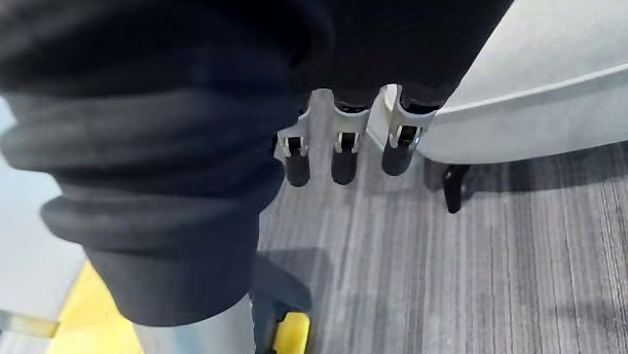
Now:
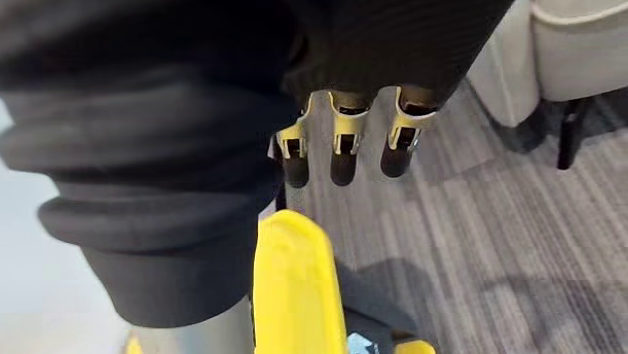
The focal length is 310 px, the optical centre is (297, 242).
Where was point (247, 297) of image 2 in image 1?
on the gripper
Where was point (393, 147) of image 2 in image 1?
on the gripper
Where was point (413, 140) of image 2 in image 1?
on the gripper
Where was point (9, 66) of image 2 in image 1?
on the gripper
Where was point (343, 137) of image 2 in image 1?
on the gripper
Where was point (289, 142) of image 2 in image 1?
on the gripper
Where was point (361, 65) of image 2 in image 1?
on the gripper
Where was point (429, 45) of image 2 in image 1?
on the gripper
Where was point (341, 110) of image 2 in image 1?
on the gripper
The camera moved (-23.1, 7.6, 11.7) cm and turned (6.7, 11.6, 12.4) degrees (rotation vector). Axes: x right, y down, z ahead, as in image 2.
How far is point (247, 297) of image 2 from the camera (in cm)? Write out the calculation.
Same point in image 1: it moves with the camera, so can't triangulate
Estimated depth: about 6.9 cm
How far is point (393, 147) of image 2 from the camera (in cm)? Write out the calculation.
Same point in image 1: it moves with the camera, so can't triangulate
Estimated depth: about 15.3 cm
